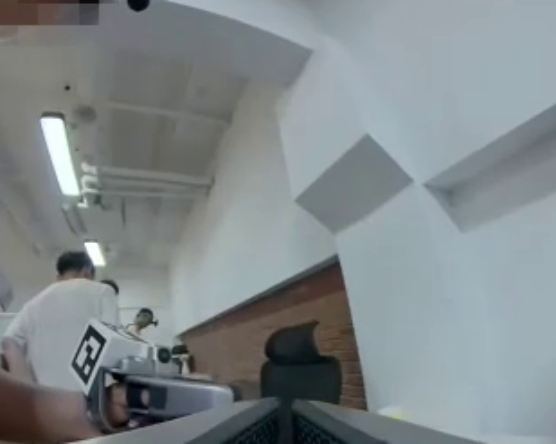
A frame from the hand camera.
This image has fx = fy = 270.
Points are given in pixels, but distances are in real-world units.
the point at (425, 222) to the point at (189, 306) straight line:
336 cm
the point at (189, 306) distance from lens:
344 cm
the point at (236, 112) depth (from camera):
230 cm
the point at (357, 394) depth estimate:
109 cm
